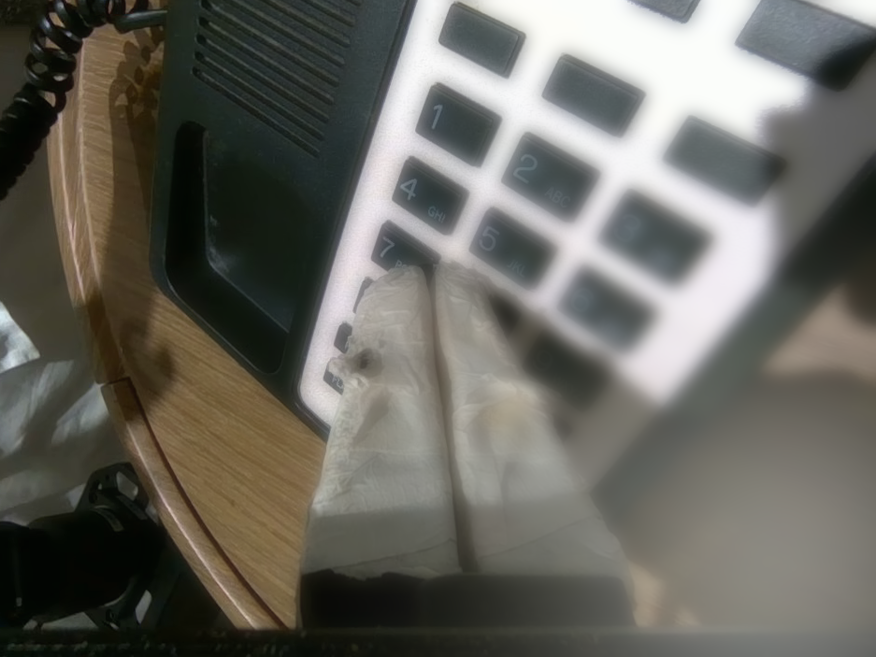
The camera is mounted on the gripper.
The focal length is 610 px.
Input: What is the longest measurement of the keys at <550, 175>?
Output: 15 mm
